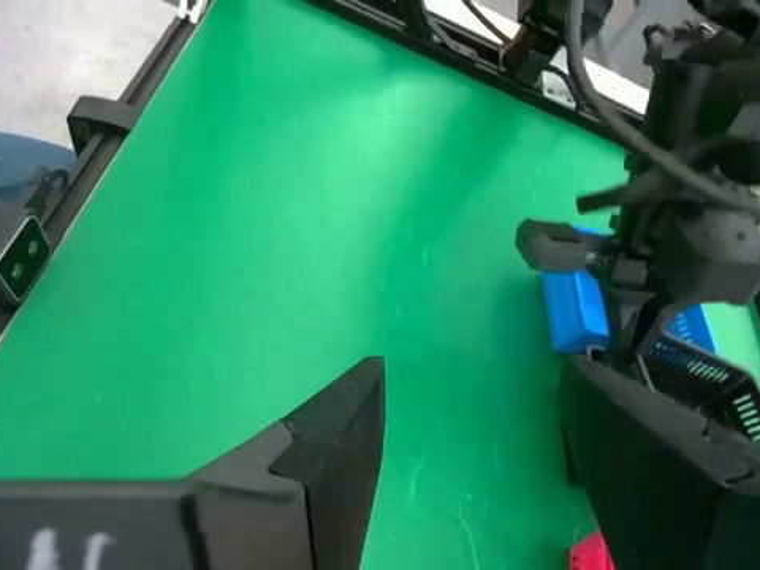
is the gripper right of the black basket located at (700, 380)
no
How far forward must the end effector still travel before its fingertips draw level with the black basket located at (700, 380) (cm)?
28.9
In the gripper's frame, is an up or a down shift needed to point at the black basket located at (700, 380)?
down
